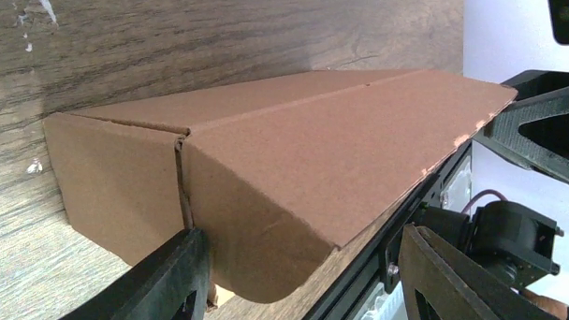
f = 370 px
* **hand lateral shift for the cardboard box at pixel (283,166):** Left by 0.5 centimeters
* **Own-frame vertical TCP shift toward the cardboard box at pixel (283,166):** Up
* **the cardboard box at pixel (283,166) depth value:** 9.0 centimeters
